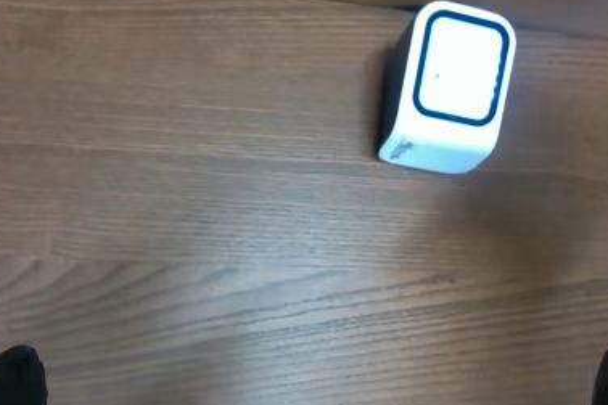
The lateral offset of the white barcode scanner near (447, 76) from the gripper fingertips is 11 cm right.
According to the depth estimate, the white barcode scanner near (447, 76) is 42 cm from the camera.
